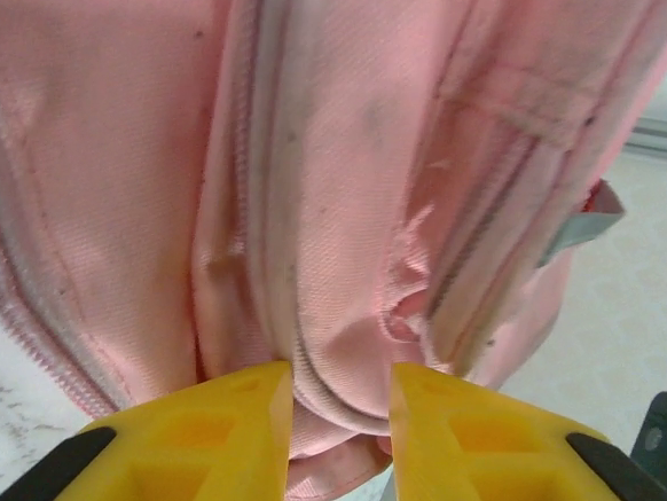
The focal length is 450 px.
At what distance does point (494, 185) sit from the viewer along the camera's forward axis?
0.291 ft

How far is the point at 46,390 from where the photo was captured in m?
0.129

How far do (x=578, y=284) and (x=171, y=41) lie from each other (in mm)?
603

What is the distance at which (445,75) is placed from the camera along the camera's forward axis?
0.291ft

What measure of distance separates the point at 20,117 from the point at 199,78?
29 mm

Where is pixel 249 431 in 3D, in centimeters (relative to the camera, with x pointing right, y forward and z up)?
(-1.2, 6.5, -2.6)

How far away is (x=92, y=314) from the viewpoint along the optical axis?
8.2 cm

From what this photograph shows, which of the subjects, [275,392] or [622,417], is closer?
[275,392]

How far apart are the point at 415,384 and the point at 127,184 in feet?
0.202

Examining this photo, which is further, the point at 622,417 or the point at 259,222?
the point at 622,417

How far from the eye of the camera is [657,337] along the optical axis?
1.693 feet

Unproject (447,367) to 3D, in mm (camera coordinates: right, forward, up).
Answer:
(27, 104, -27)

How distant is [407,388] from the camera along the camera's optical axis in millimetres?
78

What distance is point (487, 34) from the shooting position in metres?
0.085

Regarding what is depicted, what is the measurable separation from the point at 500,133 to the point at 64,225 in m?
0.081

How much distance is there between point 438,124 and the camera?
0.308 ft

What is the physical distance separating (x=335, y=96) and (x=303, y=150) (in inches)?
0.39

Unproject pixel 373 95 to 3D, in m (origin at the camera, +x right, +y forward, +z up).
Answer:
(0.007, 0.075, 0.026)

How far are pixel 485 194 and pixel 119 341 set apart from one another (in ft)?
0.253

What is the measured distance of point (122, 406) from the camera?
0.307 feet

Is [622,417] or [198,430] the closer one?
[198,430]
